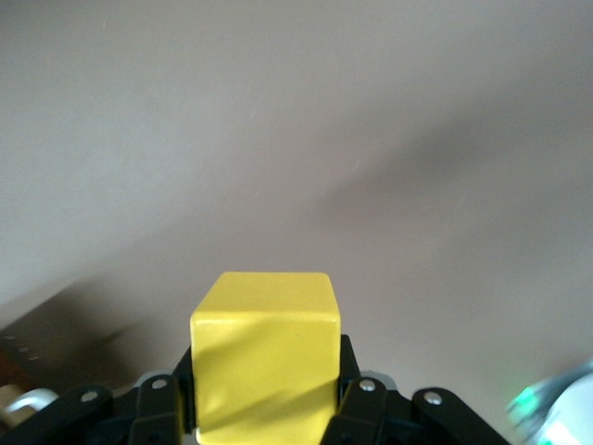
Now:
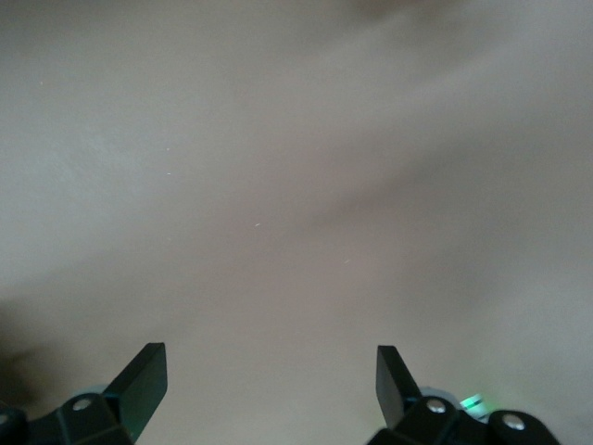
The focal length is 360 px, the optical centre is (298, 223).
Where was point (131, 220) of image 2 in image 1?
[213, 177]
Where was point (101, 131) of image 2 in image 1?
[172, 75]
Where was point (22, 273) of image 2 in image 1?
[105, 247]
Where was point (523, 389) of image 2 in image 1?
out of view
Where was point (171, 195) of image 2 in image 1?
[256, 142]
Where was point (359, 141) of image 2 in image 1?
[474, 52]
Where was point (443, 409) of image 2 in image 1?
on the gripper
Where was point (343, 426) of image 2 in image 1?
[461, 393]
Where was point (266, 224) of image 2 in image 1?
[366, 167]
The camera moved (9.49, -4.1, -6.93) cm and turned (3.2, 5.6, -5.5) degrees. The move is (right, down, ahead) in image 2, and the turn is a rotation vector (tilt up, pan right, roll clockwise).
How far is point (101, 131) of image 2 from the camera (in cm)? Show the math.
Match in image 1: (172, 75)
Lens distortion: small
With the camera's turn undone = (172, 75) rotated by (-3.2, -5.6, 5.5) degrees = (149, 80)
Parallax in y = 80 - 131 = -51 px
Pixels from centre = 80 - 223 = -143 px
Depth = (focal length * move down - pixels from centre * move ahead) / parallax = (360 * (-4.1) - (-143) * (-6.93)) / (-51) = (-1476 - 990.99) / (-51) = -2466.99 / (-51) = 48.4 cm
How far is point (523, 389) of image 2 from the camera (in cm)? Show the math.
Match in image 1: out of view, so can't triangulate
Depth by eye ~ 66.6 cm
